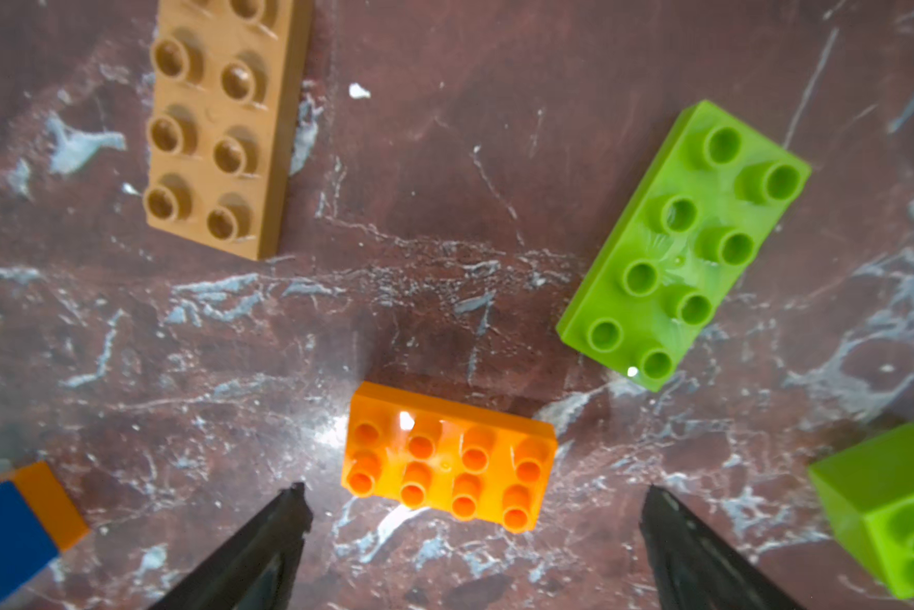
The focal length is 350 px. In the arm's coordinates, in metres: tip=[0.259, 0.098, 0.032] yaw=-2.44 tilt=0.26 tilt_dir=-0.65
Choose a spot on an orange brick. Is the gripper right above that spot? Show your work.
Orange brick: at (436, 453)
Where the gripper would land: (474, 493)
Error right in the picture ≈ -0.011 m
Error up in the picture ≈ 0.010 m
Picture right, in the arm's axes = (cos(yaw), sin(yaw)) = (cos(-2.44), sin(-2.44)) = (-0.764, -0.645)
Picture up, in the arm's axes = (-sin(yaw), cos(yaw)) = (0.645, -0.764)
Move = error right × picture right + error up × picture up = -0.011 × (-0.764, -0.645) + 0.010 × (0.645, -0.764) = (0.015, -0.001) m
Target = tip + move = (0.259, 0.098) + (0.015, -0.001) = (0.274, 0.097) m
Length of the move = √(0.015² + (-0.001)²) = 0.015 m
Lined up (within 0.02 m)? 0.015 < 0.02, so yes
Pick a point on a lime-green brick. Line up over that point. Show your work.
Lime-green brick: at (720, 185)
Where the gripper would land: (474, 493)
Error right in the picture ≈ 0.059 m
Error up in the picture ≈ 0.079 m
Picture right, in the arm's axes = (cos(yaw), sin(yaw)) = (cos(-2.44), sin(-2.44)) = (-0.764, -0.645)
Picture up, in the arm's axes = (-sin(yaw), cos(yaw)) = (0.645, -0.764)
Move = error right × picture right + error up × picture up = 0.059 × (-0.764, -0.645) + 0.079 × (0.645, -0.764) = (0.006, -0.098) m
Target = tip + move = (0.259, 0.098) + (0.006, -0.098) = (0.265, 0.000) m
Length of the move = √(0.006² + (-0.098)²) = 0.098 m
Lined up before moving (within 0.02 m)? 0.098 ≥ 0.02, so no
